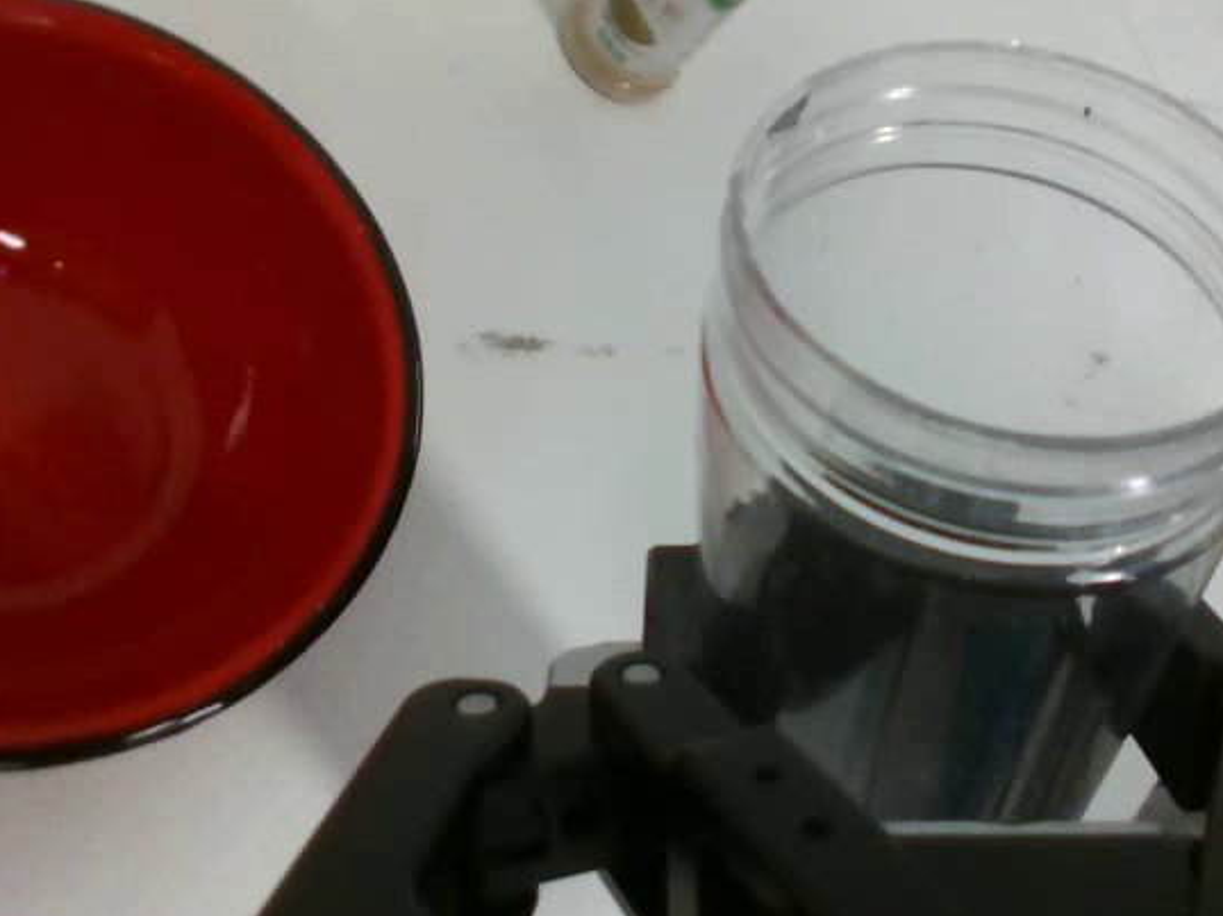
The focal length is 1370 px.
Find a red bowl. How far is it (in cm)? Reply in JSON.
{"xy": [192, 360], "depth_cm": 32.5}
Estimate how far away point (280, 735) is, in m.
0.324
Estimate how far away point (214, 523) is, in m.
0.313
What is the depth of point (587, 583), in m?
0.372
